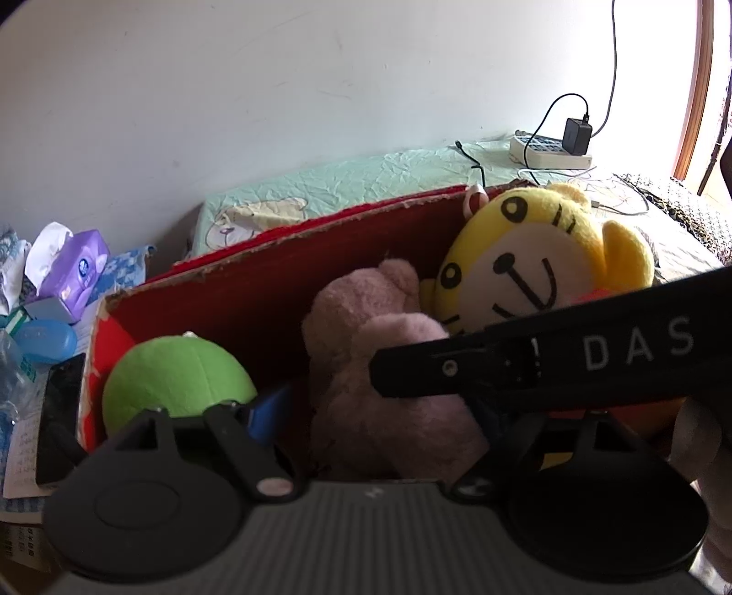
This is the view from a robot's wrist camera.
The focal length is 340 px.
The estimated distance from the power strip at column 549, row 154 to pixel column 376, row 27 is 0.375 metres.
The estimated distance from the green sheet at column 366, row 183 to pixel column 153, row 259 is 0.422 metres.
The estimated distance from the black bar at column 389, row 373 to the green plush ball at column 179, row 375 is 0.081 metres.
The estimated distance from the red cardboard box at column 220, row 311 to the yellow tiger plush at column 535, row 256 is 0.175 metres.
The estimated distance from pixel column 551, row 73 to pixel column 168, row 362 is 0.849 metres.
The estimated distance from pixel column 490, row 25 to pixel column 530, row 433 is 0.699 metres.
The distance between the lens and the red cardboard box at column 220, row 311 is 0.184 metres.
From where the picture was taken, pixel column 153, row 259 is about 0.543 metres away.
